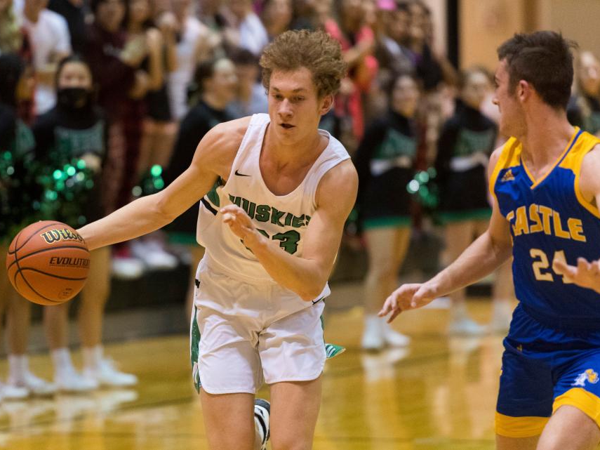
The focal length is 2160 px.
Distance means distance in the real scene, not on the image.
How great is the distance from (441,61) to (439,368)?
7921 mm

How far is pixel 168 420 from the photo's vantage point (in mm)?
12642

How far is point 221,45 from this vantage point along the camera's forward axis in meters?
17.8

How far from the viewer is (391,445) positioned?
11.4 meters

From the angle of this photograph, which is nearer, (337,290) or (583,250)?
(583,250)

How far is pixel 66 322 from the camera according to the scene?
14323mm

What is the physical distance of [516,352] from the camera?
7538 mm

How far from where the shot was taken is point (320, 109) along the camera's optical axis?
24.6 feet

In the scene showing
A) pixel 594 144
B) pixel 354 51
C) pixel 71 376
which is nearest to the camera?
pixel 594 144

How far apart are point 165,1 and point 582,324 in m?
11.1

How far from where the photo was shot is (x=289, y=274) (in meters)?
6.95

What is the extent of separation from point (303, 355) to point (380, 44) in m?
14.1

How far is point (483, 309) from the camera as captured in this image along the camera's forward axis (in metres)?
22.9

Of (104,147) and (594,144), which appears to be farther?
(104,147)

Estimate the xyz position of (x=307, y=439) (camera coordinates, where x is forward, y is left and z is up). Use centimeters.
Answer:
(745, -3, -74)

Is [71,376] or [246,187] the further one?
[71,376]

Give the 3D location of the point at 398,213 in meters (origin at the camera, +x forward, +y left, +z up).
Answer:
(17.89, -0.81, 0.10)

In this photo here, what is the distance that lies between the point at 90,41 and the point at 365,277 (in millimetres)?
6096

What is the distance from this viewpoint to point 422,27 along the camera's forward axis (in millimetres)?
23013

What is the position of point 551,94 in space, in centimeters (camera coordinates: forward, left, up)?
(727, -84, 44)

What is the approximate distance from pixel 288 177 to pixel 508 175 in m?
0.77

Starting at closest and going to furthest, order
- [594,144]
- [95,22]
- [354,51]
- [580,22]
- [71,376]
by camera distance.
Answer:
[594,144]
[71,376]
[95,22]
[354,51]
[580,22]

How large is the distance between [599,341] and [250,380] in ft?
4.21
